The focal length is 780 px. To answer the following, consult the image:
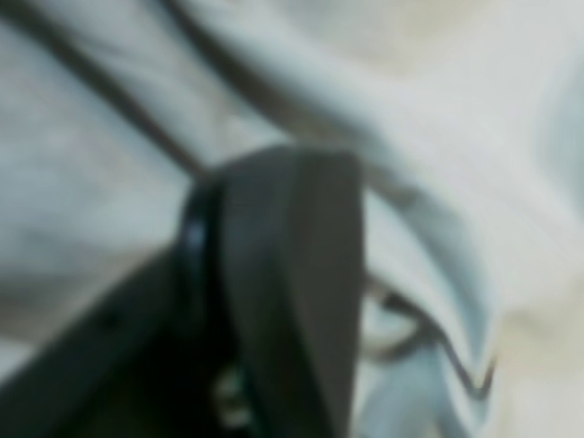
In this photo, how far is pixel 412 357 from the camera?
0.692 feet

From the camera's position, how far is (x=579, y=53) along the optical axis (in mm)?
208

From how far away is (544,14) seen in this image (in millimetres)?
211

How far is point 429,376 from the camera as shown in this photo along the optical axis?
0.21 metres
